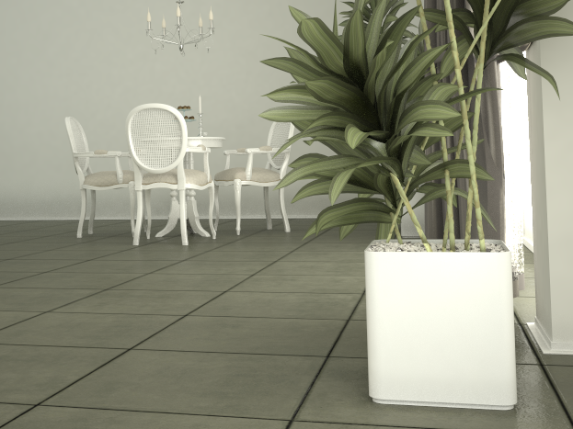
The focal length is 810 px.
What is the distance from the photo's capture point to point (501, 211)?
2.92 meters

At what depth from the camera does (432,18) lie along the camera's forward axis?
2271 millimetres

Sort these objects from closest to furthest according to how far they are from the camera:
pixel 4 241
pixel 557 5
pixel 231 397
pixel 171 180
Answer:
pixel 231 397 → pixel 557 5 → pixel 171 180 → pixel 4 241

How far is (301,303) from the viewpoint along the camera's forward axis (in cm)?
339

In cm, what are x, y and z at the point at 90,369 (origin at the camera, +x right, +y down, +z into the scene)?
(-55, 44, 230)

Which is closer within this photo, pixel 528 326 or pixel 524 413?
pixel 524 413

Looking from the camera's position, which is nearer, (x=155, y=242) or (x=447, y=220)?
(x=447, y=220)

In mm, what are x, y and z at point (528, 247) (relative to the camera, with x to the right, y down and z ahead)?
(1541, 202, 5414)

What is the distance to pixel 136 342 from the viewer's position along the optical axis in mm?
2660

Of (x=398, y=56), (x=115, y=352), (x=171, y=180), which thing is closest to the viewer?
(x=398, y=56)

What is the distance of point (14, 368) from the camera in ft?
7.58

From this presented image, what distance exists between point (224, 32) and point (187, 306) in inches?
248

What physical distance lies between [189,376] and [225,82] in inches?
284

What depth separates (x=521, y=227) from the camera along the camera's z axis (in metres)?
3.03

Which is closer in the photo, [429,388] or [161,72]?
[429,388]

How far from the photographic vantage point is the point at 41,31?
953 centimetres

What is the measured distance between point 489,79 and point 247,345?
125cm

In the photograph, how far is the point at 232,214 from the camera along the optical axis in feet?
30.3

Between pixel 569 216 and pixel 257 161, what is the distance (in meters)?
6.81

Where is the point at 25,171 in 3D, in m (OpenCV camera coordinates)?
(-3.18, -0.51, 9.67)

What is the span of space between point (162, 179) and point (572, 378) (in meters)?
4.27

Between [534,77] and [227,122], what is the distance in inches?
266

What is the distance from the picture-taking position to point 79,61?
946 centimetres
